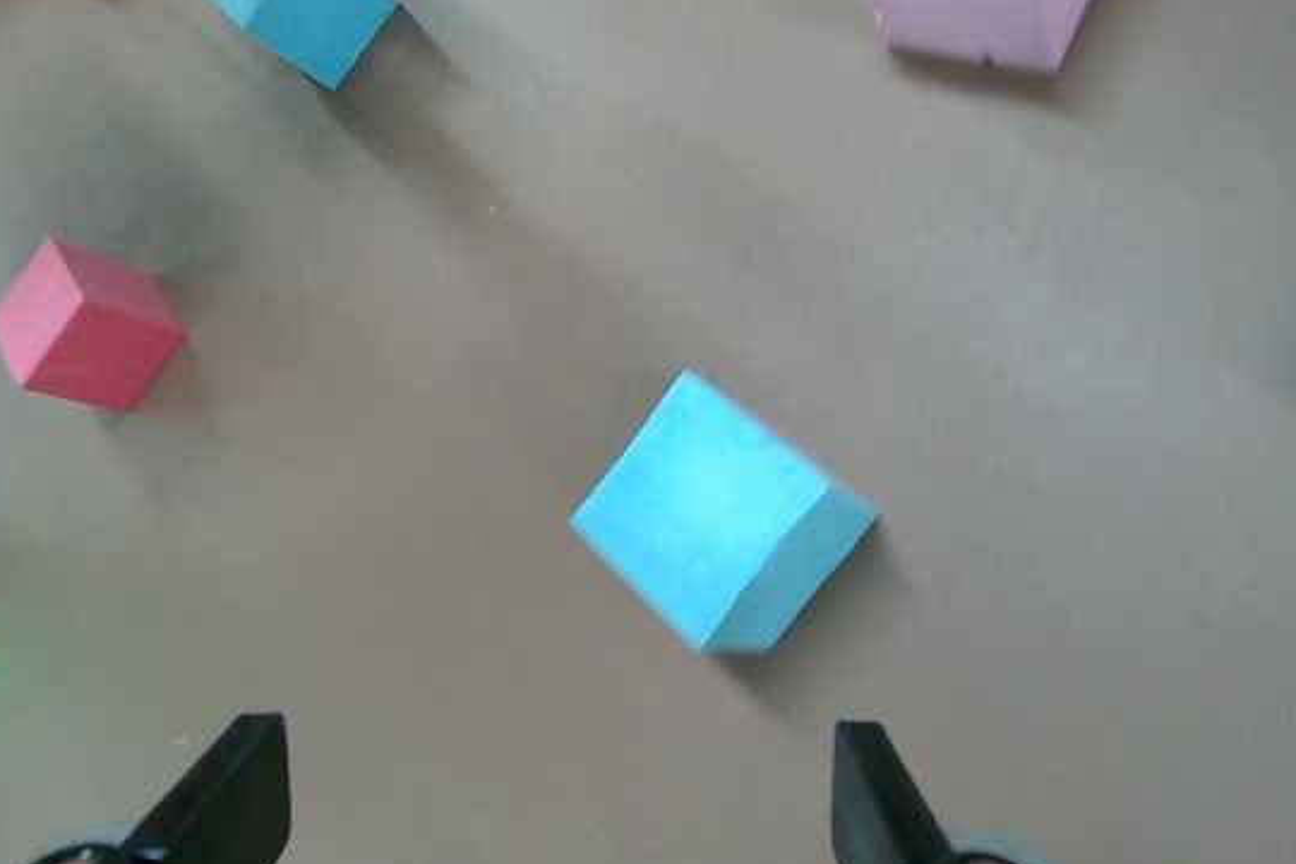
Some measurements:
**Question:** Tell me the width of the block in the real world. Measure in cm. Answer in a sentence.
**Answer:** To grasp the block, the gripper must open about 8.0 cm.

